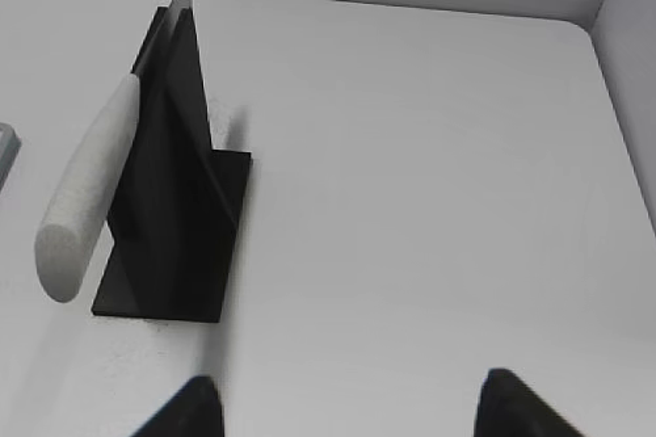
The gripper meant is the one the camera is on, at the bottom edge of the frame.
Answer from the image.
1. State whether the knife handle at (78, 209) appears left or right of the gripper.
Left
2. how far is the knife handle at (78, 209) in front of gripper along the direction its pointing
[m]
0.156 metres
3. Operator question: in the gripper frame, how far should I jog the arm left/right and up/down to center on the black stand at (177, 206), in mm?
Left by 103 millimetres and down by 45 millimetres
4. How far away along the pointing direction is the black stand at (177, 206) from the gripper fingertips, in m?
0.287 metres
